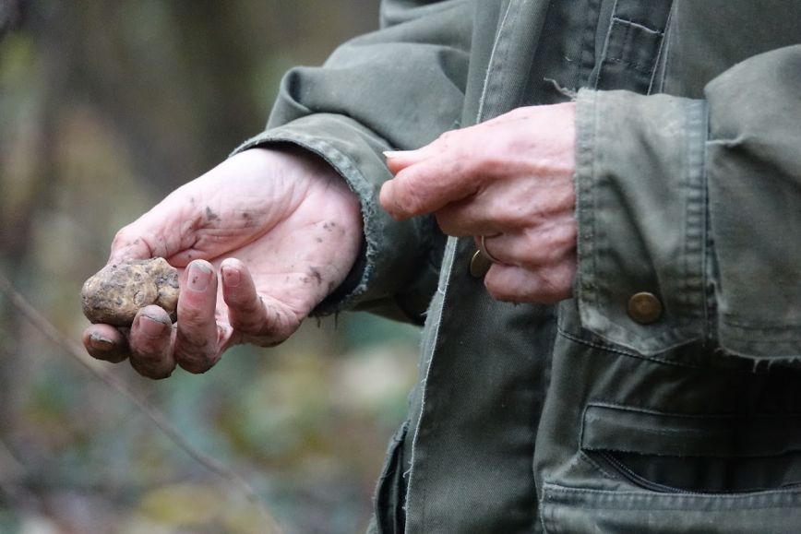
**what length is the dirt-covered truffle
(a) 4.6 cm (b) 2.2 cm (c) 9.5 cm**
a

